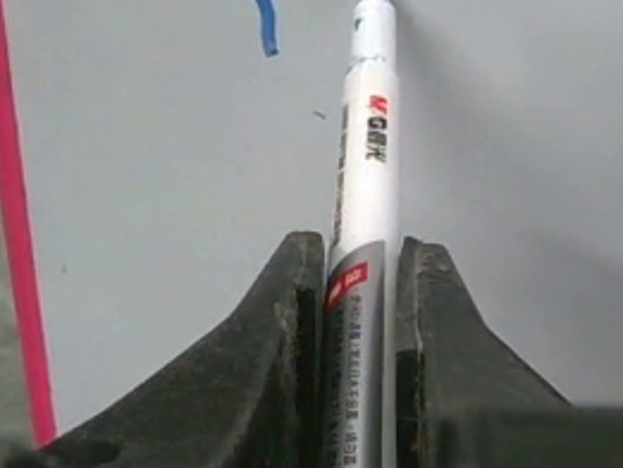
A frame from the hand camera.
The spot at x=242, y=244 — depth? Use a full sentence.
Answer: The distance between the lens and the spot at x=242, y=244 is 25.5 cm.
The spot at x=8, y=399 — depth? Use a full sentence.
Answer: The distance between the lens and the spot at x=8, y=399 is 36.1 cm.
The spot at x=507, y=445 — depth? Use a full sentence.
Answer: The distance between the lens and the spot at x=507, y=445 is 3.8 cm.
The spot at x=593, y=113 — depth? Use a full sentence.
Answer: The distance between the lens and the spot at x=593, y=113 is 22.7 cm.
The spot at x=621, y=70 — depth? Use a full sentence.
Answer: The distance between the lens and the spot at x=621, y=70 is 21.9 cm.
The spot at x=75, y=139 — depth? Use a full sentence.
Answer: The distance between the lens and the spot at x=75, y=139 is 23.9 cm.
